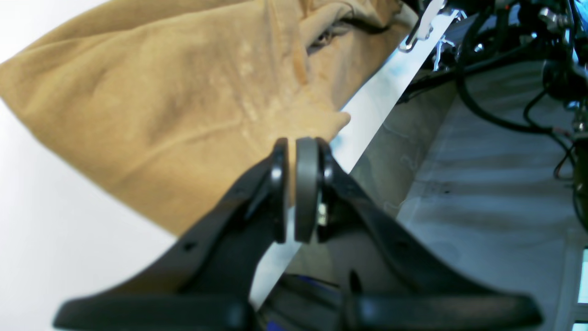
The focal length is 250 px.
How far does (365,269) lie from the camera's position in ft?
0.23

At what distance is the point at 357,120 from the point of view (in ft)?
1.05

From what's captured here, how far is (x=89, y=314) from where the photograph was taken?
0.04 metres

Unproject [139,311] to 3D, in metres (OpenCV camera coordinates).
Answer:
(-0.025, 0.023, 0.039)

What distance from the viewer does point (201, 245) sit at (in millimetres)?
62

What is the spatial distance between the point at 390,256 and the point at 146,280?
54 mm

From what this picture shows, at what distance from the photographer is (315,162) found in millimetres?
98

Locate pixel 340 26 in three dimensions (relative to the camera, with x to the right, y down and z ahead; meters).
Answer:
(0.047, -0.160, 0.281)

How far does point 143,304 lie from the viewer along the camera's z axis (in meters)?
0.04

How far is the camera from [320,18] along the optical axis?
9.72 inches

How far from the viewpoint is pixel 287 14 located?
225 millimetres

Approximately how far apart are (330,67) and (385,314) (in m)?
0.27

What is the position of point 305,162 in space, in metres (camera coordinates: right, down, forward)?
(0.003, -0.002, 0.098)

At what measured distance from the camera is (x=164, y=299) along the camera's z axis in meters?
0.04
